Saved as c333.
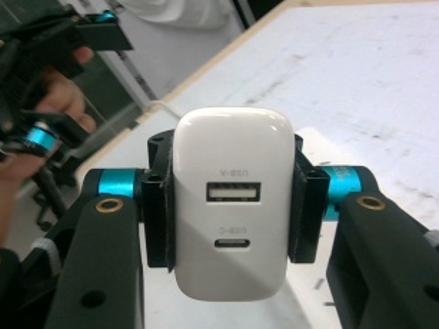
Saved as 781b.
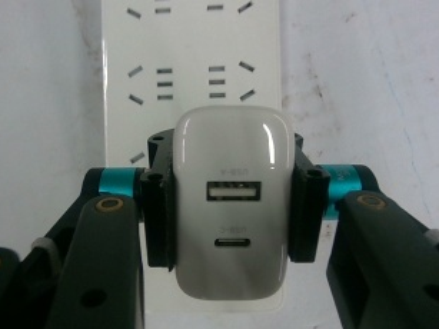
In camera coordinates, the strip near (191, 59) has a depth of 14.8cm.
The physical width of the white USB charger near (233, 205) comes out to 3.3cm.
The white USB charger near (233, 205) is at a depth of 9.2cm.
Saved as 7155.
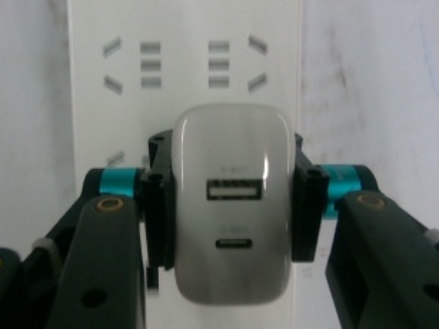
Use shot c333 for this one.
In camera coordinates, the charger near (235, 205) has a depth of 8.7cm.
